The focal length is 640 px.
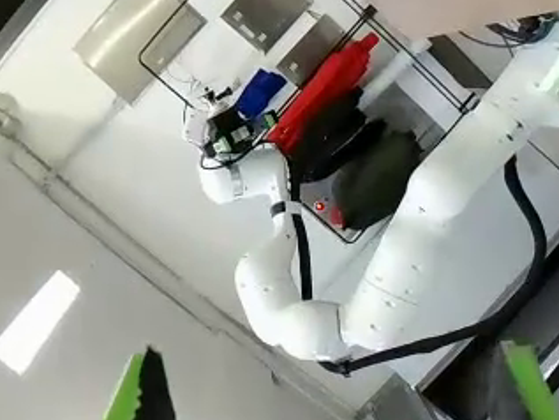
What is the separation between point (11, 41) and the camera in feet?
13.433

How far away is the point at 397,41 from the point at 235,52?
1.148 m

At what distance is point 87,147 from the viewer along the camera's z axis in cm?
425.6

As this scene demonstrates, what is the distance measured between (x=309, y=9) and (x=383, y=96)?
805 mm

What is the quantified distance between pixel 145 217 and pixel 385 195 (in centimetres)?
166.0

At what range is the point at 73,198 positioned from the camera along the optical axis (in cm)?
412.6

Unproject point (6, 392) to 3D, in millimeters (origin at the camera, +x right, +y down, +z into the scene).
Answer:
(-1042, 689, 2214)

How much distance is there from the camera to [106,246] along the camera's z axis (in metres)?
4.071

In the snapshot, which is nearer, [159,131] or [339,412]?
[159,131]

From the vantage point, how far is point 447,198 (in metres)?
0.992

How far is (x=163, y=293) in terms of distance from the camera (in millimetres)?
4189

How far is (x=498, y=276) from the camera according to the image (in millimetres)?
4594

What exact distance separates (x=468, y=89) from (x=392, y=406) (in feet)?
8.216

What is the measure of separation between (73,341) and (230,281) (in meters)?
1.782

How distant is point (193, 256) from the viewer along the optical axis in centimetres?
449.1

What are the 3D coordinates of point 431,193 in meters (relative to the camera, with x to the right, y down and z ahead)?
(0.242, -0.027, 1.002)

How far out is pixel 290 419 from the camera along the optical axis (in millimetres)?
4024

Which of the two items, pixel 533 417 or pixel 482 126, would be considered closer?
pixel 533 417

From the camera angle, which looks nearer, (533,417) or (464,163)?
(533,417)

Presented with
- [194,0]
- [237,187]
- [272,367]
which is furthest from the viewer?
[272,367]

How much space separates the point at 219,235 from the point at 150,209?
517 millimetres

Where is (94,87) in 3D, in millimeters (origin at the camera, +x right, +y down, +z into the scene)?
(-1267, -827, 4184)

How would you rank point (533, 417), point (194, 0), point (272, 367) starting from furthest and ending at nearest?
point (272, 367)
point (194, 0)
point (533, 417)
